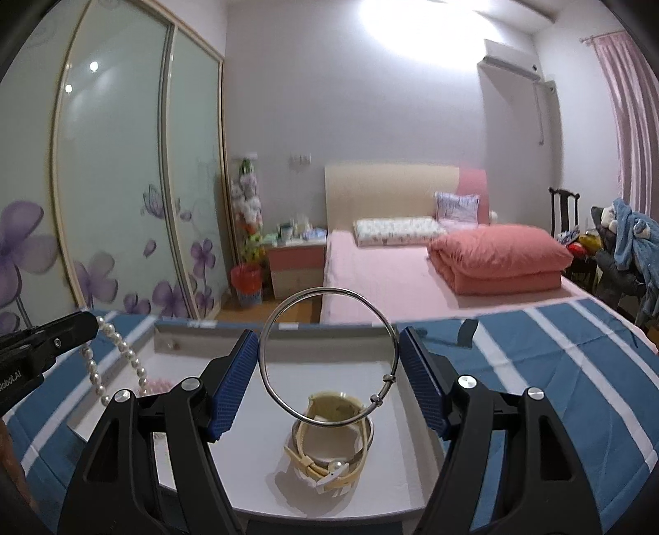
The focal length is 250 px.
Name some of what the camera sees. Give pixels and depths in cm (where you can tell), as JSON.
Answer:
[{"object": "cream watch", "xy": [330, 440], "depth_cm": 17.4}, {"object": "silver bangle", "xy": [330, 354]}]

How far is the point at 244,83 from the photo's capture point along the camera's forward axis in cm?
176.8

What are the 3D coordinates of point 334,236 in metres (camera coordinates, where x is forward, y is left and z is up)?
(1.979, -0.042, 0.240)

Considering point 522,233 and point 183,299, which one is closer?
point 522,233

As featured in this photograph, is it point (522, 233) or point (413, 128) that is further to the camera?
point (413, 128)

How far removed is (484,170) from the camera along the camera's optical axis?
193.2 centimetres

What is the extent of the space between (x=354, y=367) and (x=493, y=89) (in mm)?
2829

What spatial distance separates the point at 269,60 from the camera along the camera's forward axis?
1.69m

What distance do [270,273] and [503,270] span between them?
63.30 inches

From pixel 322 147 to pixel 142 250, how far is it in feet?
5.17

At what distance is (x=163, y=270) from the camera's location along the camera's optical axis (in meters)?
1.26

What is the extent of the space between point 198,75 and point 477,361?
228.1cm

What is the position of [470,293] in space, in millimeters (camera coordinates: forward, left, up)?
(998, -624, -115)

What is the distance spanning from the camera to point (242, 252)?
81.56 inches

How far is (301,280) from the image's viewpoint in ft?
6.45

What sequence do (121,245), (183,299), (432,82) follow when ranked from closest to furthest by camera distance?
(121,245) → (183,299) → (432,82)

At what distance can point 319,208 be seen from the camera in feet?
6.98

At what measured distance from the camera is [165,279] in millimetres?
1275
